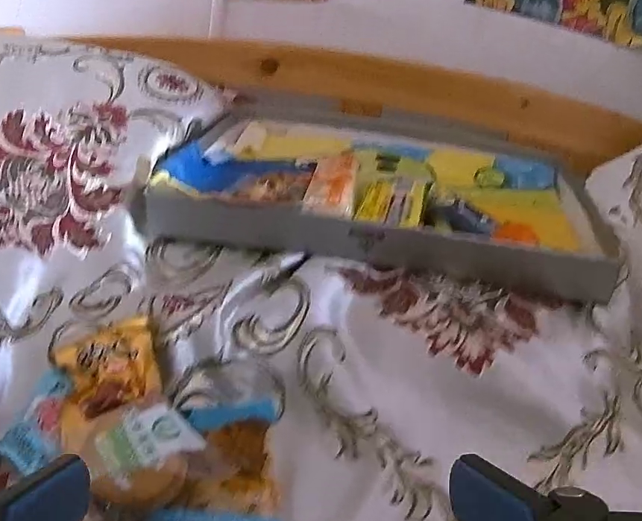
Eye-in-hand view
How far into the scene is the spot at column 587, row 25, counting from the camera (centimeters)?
57.5 centimeters.
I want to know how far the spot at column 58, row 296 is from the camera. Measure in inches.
13.9 inches.
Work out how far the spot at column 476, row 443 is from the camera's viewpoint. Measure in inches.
11.2 inches.
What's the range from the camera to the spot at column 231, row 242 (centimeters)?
40.7 centimeters.
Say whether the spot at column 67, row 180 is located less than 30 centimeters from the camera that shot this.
No.
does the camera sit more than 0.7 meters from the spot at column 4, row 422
No.
